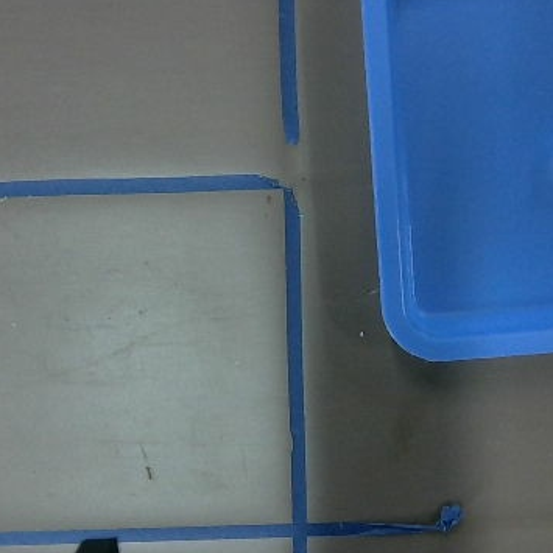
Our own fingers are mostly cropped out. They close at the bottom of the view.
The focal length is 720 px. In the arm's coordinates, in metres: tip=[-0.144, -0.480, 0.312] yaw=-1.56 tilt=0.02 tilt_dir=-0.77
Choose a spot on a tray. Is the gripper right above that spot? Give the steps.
Tray: pixel (519, 31)
Going straight down, the gripper lands at: (306, 322)
Offset right in the image ≈ 0.137 m
Offset up in the image ≈ 0.183 m
Image right, in the arm's axes = (cos(yaw), sin(yaw)) = (cos(-1.56), sin(-1.56)) = (0.011, -1.000)
Image up, in the arm's axes = (-sin(yaw), cos(yaw)) = (1.000, 0.011)
Move = offset right × image right + offset up × image up = 0.137 × (0.011, -1.000) + 0.183 × (1.000, 0.011) = (0.185, -0.135) m
Goal = tip + move = (-0.144, -0.480) + (0.185, -0.135) = (0.041, -0.615) m
Distance to move = √(0.185² + (-0.135)²) = 0.229 m
Lined up (within 0.02 m)? 0.229 ≥ 0.02, so no
